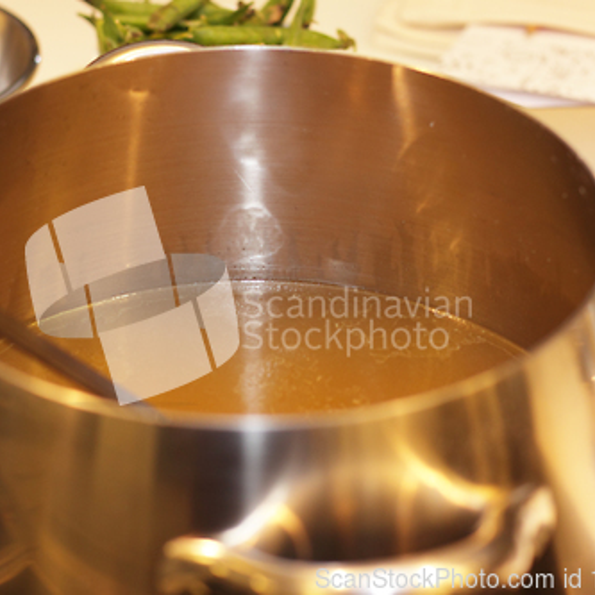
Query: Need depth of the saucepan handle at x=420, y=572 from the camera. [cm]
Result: 33.4 cm
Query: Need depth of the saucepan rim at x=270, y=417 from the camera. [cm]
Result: 36.1 cm
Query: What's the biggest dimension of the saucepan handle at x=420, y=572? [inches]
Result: 3.8 in
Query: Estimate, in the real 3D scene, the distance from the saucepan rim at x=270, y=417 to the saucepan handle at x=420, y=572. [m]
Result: 0.058 m
